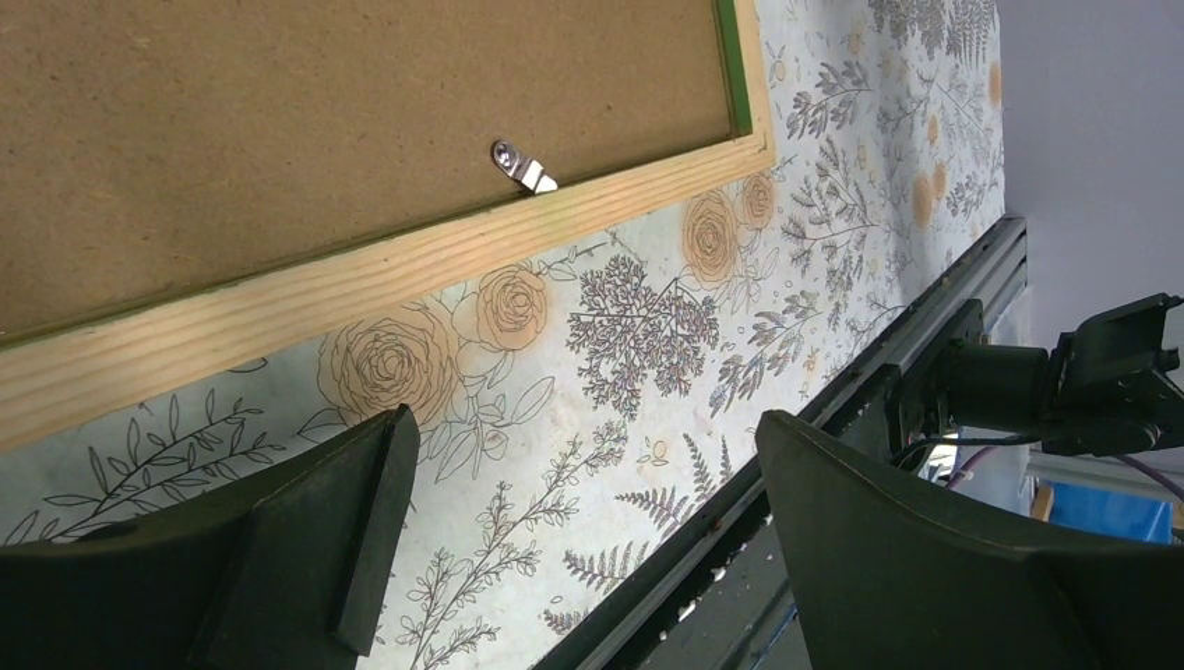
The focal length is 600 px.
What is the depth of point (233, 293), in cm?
12.7
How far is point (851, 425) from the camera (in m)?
0.356
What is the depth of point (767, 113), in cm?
25.0
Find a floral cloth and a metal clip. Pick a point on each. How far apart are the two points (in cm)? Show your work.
Floral cloth: pixel (629, 321), depth ~ 22.0 cm
Metal clip: pixel (521, 166), depth ~ 17.5 cm
Offset across the image ~ 5.5 cm
Depth offset = 22.0 - 17.5 = 4.5 cm
Distance = sqrt(offset across the image**2 + depth offset**2) = sqrt(5.5**2 + 4.5**2) = 7.1 cm
